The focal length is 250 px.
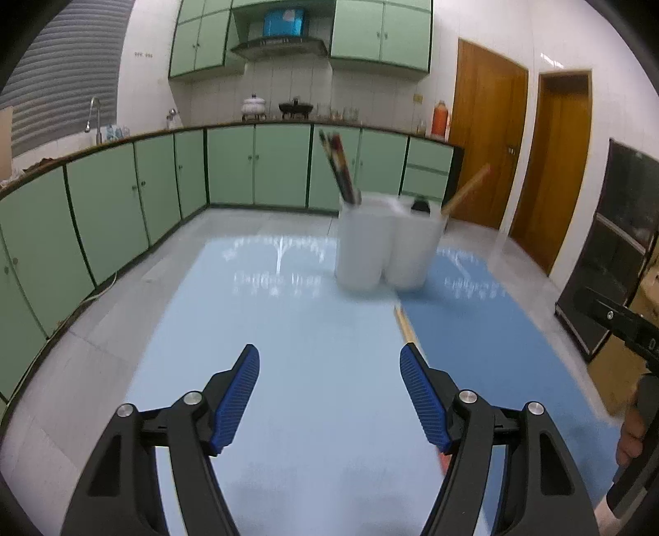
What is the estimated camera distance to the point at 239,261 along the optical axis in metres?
0.40

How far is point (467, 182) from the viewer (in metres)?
2.20

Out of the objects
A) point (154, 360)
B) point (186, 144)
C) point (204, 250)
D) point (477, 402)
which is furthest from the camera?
point (186, 144)

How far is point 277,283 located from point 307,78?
2.38 meters

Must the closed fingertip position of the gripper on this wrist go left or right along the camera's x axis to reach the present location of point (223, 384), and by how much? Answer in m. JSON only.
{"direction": "left", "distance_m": 0.038}

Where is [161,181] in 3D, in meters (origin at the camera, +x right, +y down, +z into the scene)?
(-1.125, -0.664, 1.322)

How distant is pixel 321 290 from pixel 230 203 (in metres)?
2.03

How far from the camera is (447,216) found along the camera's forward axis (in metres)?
0.31

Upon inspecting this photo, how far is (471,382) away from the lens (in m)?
0.24

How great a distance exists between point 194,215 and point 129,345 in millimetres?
1450

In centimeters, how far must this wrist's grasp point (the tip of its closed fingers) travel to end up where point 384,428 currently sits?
12.5

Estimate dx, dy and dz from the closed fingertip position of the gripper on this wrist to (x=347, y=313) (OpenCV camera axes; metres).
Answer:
(0.023, 0.007, 0.189)

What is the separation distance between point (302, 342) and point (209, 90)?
286.7cm

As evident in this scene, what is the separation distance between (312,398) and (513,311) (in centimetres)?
36.0

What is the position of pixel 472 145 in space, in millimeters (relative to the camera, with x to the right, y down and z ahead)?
(1437, -1351, 1974)

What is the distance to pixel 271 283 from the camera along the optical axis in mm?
357

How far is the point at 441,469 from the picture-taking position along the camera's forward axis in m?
0.15

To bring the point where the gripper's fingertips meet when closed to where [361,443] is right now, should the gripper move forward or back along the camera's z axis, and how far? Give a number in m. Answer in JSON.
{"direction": "forward", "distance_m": 0.050}

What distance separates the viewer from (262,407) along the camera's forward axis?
0.20 metres

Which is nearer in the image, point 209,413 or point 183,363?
point 209,413

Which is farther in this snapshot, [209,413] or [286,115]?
[286,115]

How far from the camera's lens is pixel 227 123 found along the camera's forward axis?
1654 millimetres

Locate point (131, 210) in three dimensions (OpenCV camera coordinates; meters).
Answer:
(-1.154, -0.411, 1.098)

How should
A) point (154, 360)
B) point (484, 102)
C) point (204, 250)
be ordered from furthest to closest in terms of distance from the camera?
point (484, 102)
point (204, 250)
point (154, 360)

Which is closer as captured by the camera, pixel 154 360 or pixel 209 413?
pixel 209 413

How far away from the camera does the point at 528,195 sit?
1993 mm

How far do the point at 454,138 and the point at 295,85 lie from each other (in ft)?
5.29
